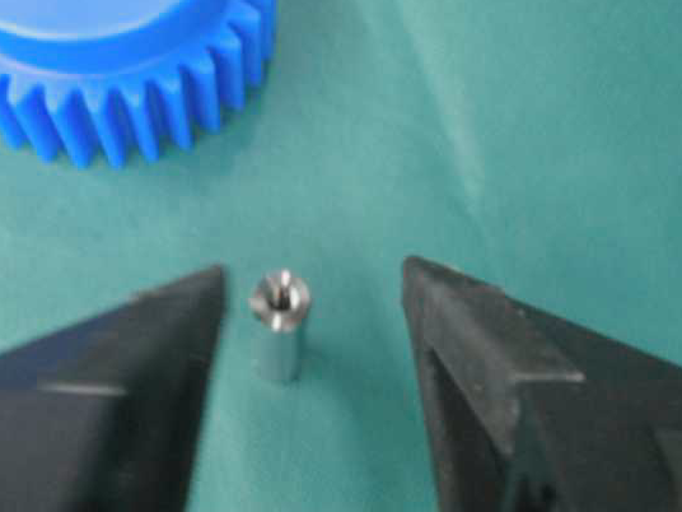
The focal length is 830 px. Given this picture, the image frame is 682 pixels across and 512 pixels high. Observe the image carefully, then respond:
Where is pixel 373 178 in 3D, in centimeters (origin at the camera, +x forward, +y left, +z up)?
(19.4, -0.8, 1.8)

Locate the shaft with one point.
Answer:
(281, 319)

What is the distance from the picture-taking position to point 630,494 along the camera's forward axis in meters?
0.074

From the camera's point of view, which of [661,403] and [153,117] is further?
[153,117]

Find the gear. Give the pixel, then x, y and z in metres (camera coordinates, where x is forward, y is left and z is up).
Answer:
(106, 35), at (0.152, 0.044, 0.041)

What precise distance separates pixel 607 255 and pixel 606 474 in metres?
0.121

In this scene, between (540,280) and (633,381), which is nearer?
(633,381)

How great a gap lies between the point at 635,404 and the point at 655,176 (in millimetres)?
126

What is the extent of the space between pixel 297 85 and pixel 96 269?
0.067m

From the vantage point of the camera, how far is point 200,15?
0.533 feet

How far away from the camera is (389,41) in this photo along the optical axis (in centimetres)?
21.4

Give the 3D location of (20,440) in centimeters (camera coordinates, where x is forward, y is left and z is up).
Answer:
(7.8, 3.0, -1.7)

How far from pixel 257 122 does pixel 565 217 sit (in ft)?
0.248

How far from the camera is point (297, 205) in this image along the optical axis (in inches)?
7.43

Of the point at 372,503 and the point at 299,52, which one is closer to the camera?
the point at 372,503

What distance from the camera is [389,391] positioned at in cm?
17.3

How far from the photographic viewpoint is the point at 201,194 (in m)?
0.187

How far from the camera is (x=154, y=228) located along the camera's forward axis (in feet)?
0.600

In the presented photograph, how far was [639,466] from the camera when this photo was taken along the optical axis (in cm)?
7.7
